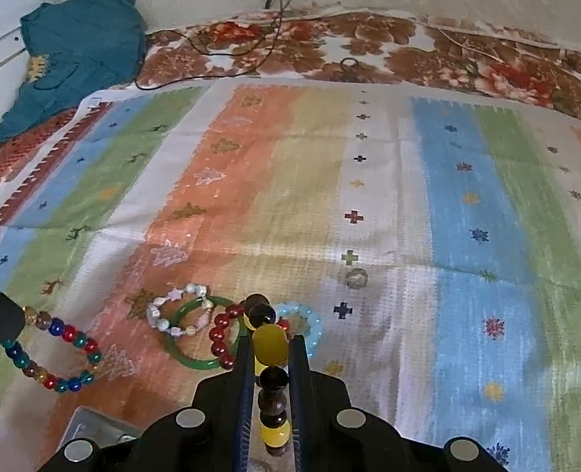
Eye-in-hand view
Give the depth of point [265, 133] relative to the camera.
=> Around 20.8 inches.
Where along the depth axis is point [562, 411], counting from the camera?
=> Around 8.6 inches.
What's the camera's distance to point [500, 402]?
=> Around 9.3 inches.
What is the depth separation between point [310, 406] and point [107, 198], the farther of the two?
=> Around 14.9 inches.
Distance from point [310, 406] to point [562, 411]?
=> Around 11.3 inches.
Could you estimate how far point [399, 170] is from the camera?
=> Around 17.5 inches.
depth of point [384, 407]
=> Around 9.7 inches.
